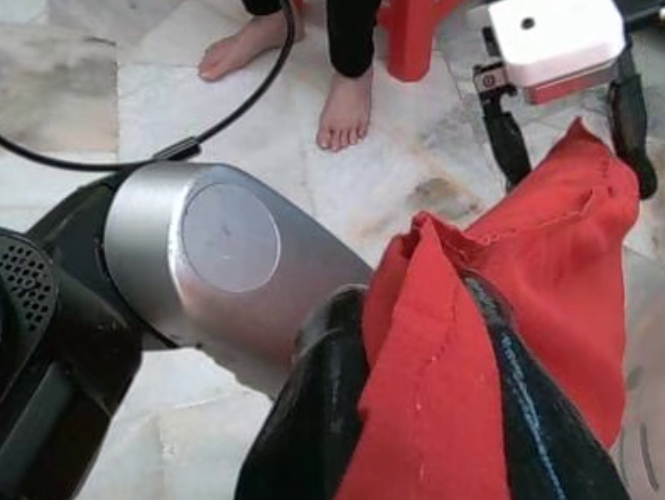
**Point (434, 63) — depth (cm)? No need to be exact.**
127 cm

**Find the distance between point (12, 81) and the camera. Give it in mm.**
1292 mm

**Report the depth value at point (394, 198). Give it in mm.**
1106 mm

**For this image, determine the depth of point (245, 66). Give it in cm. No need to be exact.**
128 cm

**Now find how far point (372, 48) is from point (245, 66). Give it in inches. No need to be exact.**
11 in

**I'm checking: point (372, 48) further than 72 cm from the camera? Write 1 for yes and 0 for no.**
1

